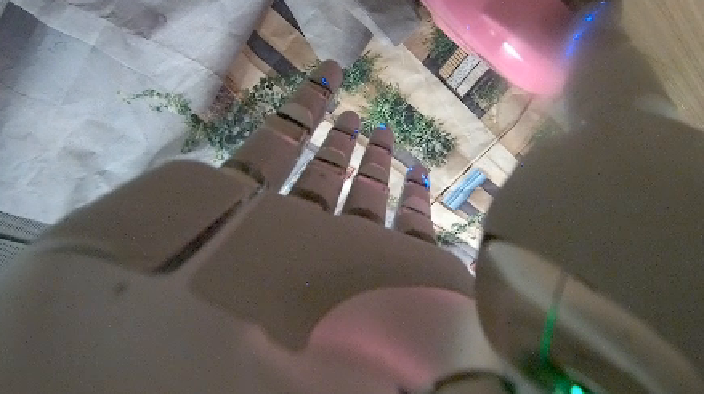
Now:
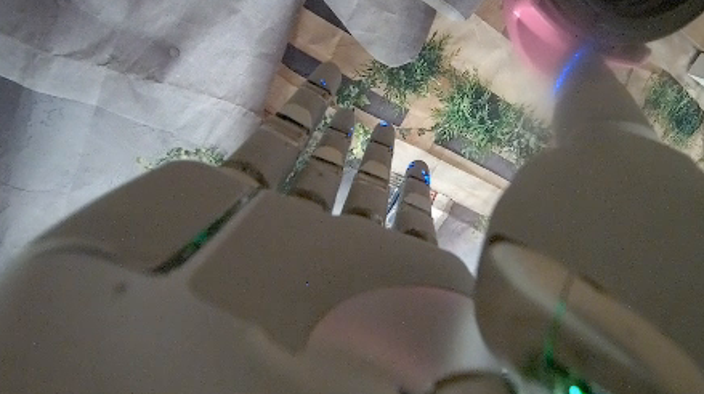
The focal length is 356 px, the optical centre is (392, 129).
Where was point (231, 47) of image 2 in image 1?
[208, 24]
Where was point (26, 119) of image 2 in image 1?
[37, 44]
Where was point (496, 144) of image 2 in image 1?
[408, 143]
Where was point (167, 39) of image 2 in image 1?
[158, 8]
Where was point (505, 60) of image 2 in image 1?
[423, 82]
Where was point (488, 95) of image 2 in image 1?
[405, 105]
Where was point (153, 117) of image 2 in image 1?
[136, 63]
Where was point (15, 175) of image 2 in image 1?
[19, 83]
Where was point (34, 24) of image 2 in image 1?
out of view
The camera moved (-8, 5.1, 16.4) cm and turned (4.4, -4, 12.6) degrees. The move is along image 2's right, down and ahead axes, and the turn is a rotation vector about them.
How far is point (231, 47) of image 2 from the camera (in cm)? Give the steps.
Match in image 1: (208, 24)
Lens distortion: small, but non-square pixels can throw off triangulation
Depth ≈ 47.4 cm
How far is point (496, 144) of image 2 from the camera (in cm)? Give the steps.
Match in image 1: (408, 143)
Lens distortion: small
Without the rotation = (408, 143) rotated by (-4.4, 4, -12.6) degrees = (439, 164)
Disparity in x = 439 - 496 = -57 px
Pixels from centre = 439 - 392 = 47 px
Depth = (focal length · move right - pixels from centre · move ahead) / disparity = (356 · (-8) - 47 · 16.4) / (-57) = (-2848 - 770.8) / (-57) = -3618.8 / (-57) = 63.5 cm
